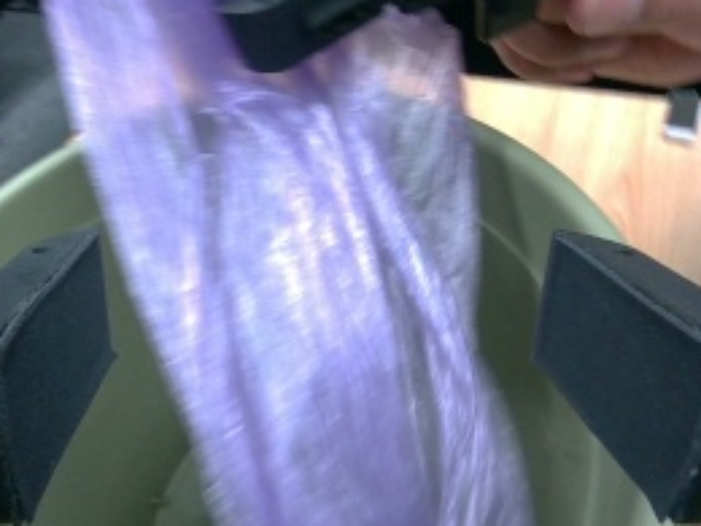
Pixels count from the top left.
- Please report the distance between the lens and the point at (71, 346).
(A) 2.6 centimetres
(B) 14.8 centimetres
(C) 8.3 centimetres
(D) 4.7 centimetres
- C
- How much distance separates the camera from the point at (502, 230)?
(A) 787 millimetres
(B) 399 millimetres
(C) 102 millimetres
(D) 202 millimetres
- D
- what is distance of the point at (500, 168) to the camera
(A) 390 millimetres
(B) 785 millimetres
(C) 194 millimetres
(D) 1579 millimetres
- C
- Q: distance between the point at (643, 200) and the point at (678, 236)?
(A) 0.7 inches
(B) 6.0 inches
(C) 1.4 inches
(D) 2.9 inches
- C
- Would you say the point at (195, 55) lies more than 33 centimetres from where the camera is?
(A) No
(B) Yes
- A
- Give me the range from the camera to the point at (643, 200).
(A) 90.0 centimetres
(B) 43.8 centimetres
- B
